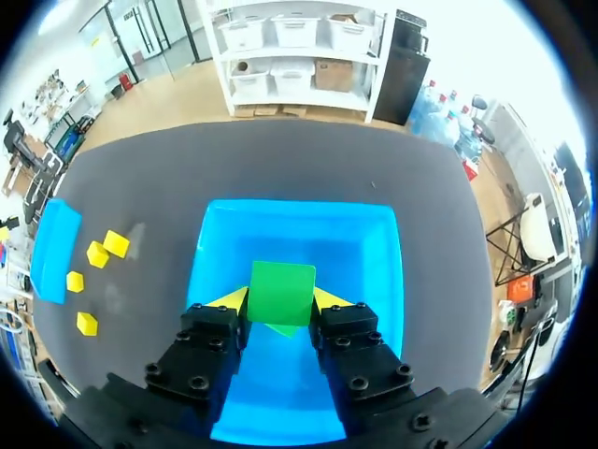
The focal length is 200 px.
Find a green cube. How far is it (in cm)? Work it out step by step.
Pixel: (281, 293)
Edges: (249, 291), (312, 296)
Size in the image = sqrt((312 - 249)^2 + (296 - 291)^2) = 63 px
Real size: about 3.4 cm
Distance from the camera = focal length * real size / size in the image = 200 * 3.4 / 63 = 10.8 cm
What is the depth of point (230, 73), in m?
1.084
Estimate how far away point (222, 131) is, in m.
0.317
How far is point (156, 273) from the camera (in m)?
0.216
